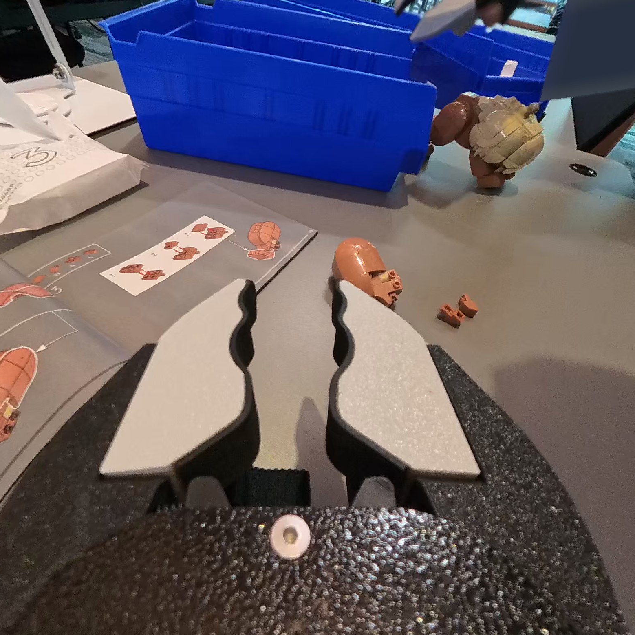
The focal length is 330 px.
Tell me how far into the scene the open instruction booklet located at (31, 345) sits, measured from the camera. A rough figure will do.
About 139 millimetres from the camera.
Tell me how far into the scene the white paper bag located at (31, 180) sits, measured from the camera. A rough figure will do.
About 226 millimetres from the camera.
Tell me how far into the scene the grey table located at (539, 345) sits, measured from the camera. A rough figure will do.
About 249 millimetres from the camera.
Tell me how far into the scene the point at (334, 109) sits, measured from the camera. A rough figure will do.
About 285 millimetres from the camera.
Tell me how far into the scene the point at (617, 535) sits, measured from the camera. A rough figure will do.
About 175 millimetres from the camera.
